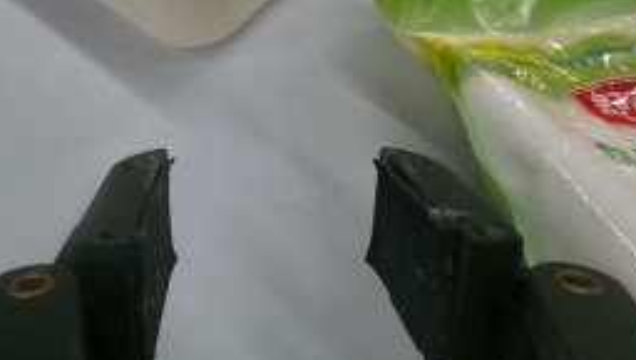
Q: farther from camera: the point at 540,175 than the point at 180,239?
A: No.
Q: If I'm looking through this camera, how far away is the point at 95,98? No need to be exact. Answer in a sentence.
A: The depth is 8in.
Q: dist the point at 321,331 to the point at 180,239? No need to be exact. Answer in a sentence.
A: I get 2in.
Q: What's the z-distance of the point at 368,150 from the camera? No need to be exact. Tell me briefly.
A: Maybe 7in.
